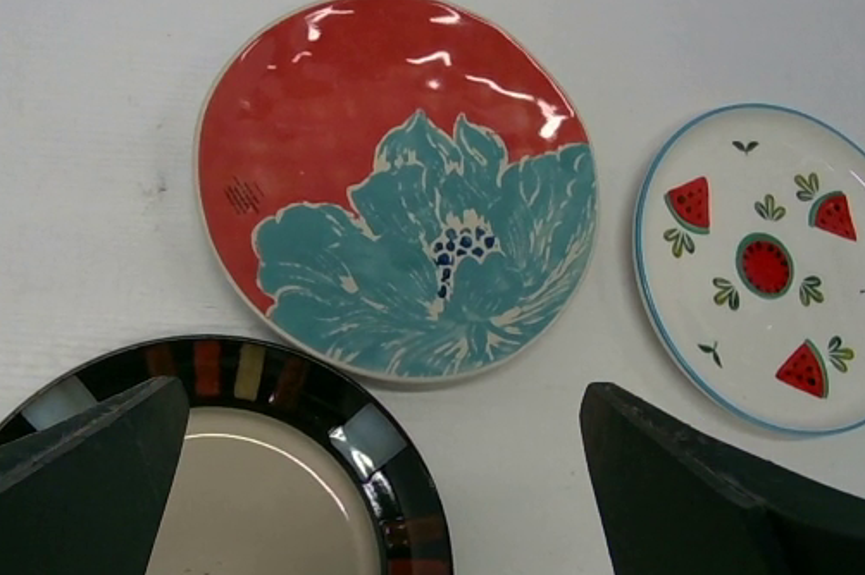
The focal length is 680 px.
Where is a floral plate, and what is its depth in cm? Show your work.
Location: (381, 186)
Endpoints: (252, 42), (541, 331)
Size in the image = sqrt((541 - 252)**2 + (331 - 42)**2) = 409 px
Physical size ~ 21.1 cm
Depth = focal length * physical size / size in the image = 680 * 21.1 / 409 = 35.1 cm
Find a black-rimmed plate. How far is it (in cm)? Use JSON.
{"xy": [261, 565], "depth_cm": 31.2}
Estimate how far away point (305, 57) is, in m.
0.36
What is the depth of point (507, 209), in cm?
37.4
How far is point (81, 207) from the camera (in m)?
0.33
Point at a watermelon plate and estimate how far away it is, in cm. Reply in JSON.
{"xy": [777, 264], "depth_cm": 41.2}
